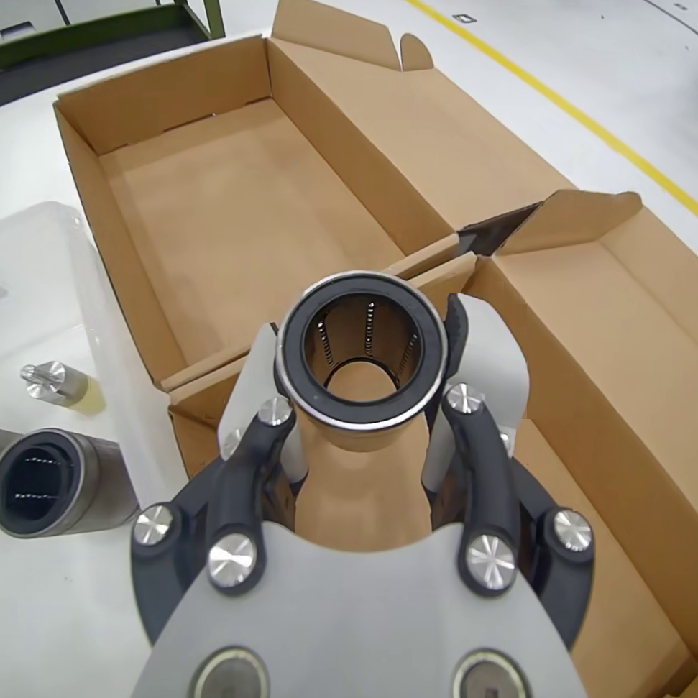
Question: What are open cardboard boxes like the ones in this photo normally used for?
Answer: They are used for storing, packing or shipping items.

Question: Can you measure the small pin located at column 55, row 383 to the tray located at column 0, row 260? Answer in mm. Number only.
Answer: 86

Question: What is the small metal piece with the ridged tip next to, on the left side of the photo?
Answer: A metal cylinder with a black inside

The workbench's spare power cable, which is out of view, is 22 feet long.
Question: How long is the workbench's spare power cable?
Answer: 22 feet

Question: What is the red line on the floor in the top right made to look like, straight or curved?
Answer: The line on the floor is yellow, not red, and it looks straight.

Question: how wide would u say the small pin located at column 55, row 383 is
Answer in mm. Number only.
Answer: 26

